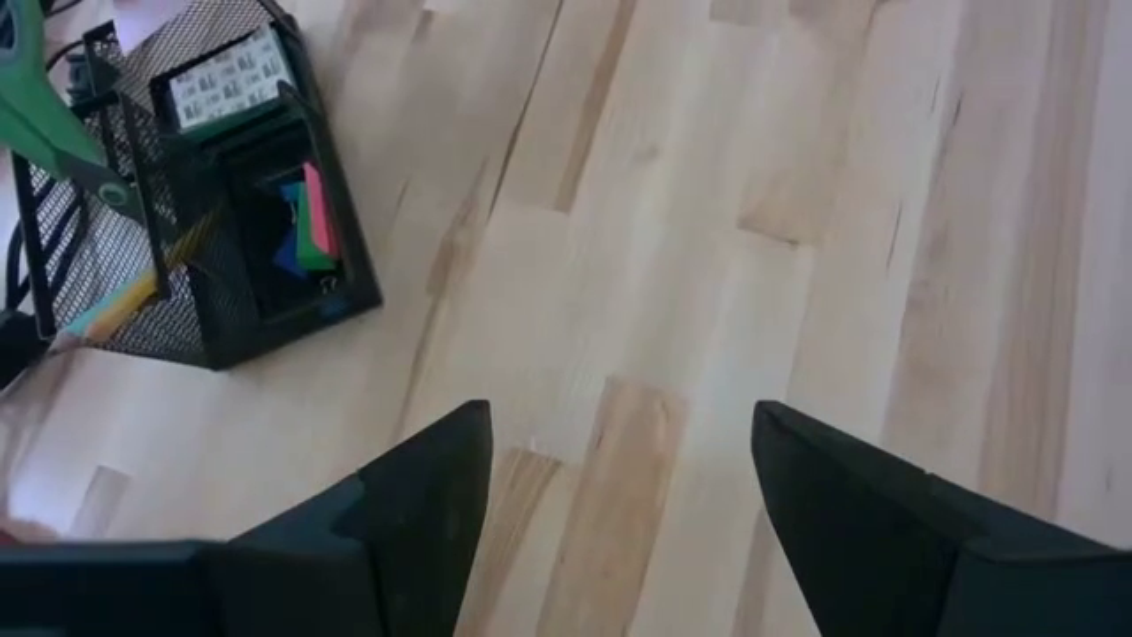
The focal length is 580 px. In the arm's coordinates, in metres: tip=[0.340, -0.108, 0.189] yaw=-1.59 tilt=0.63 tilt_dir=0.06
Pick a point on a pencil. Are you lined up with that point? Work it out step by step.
Pencil: at (124, 301)
Where the gripper would land if it went straight down: (615, 453)
Error right in the picture ≈ -0.209 m
Error up in the picture ≈ 0.059 m
Picture right, in the arm's axes = (cos(yaw), sin(yaw)) = (cos(-1.59), sin(-1.59)) = (-0.019, -1.000)
Picture up, in the arm's axes = (-sin(yaw), cos(yaw)) = (1.000, -0.019)
Move = error right × picture right + error up × picture up = -0.209 × (-0.019, -1.000) + 0.059 × (1.000, -0.019) = (0.063, 0.208) m
Goal = tip + move = (0.340, -0.108) + (0.063, 0.208) = (0.403, 0.100) m
Distance to move = √(0.063² + 0.208²) = 0.217 m
Lined up (within 0.02 m)? 0.217 ≥ 0.02, so no
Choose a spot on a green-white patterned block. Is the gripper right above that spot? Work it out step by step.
Green-white patterned block: at (227, 80)
Where the gripper would land if it went straight down: (615, 453)
Error right in the picture ≈ -0.243 m
Error up in the picture ≈ 0.231 m
Picture right, in the arm's axes = (cos(yaw), sin(yaw)) = (cos(-1.59), sin(-1.59)) = (-0.019, -1.000)
Picture up, in the arm's axes = (-sin(yaw), cos(yaw)) = (1.000, -0.019)
Move = error right × picture right + error up × picture up = -0.243 × (-0.019, -1.000) + 0.231 × (1.000, -0.019) = (0.236, 0.239) m
Goal = tip + move = (0.340, -0.108) + (0.236, 0.239) = (0.576, 0.131) m
Distance to move = √(0.236² + 0.239²) = 0.336 m
Lined up (within 0.02 m)? 0.336 ≥ 0.02, so no
